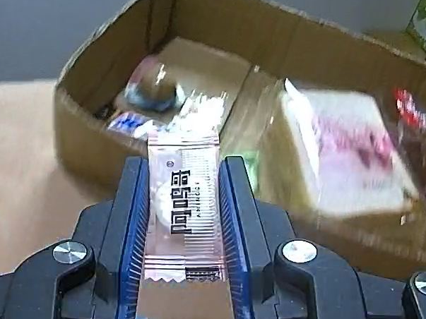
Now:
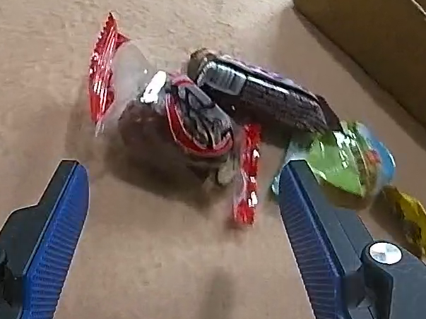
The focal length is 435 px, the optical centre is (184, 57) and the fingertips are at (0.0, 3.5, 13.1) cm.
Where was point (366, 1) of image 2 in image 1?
[108, 159]
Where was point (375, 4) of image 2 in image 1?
[117, 161]
